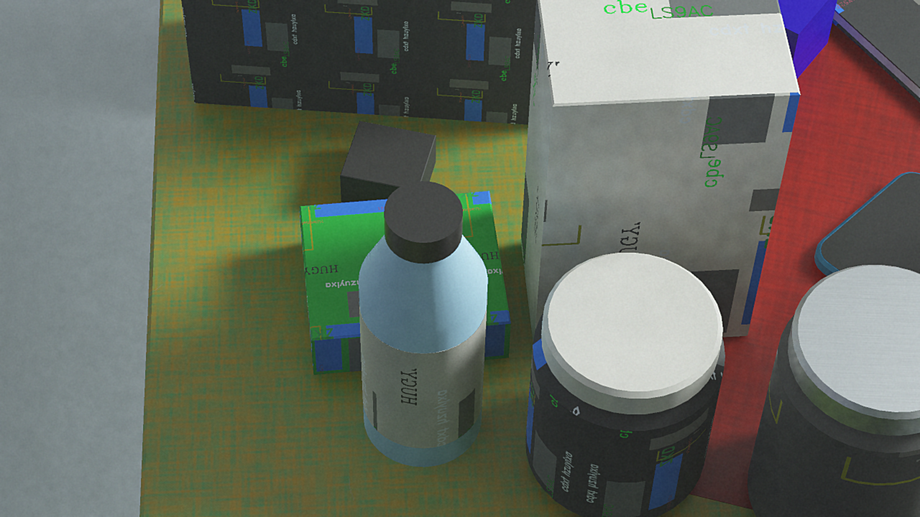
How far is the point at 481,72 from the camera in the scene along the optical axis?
38.33 inches

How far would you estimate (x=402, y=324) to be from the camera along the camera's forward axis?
80.4 centimetres

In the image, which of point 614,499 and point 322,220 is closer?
point 614,499

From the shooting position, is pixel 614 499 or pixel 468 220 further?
pixel 468 220

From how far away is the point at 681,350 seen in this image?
80.3cm

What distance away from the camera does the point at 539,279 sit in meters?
0.880

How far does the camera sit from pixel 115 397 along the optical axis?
1680mm

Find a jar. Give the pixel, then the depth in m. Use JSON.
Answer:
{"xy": [624, 386], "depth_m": 0.792}

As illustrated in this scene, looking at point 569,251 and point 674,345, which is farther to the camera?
point 569,251

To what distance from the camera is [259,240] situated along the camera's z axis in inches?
37.63

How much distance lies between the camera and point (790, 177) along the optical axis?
0.984 m

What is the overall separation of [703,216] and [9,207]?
1.063 m

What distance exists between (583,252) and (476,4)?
14.0cm

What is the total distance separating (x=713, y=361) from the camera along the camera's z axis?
2.633ft

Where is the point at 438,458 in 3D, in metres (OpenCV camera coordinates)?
(-0.009, 0.085, 0.880)

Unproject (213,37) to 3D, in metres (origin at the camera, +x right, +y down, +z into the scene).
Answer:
(-0.115, -0.103, 0.968)

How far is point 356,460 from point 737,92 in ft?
0.755

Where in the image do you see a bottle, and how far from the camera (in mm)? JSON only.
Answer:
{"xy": [422, 329], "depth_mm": 804}

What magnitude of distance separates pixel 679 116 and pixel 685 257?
0.092m
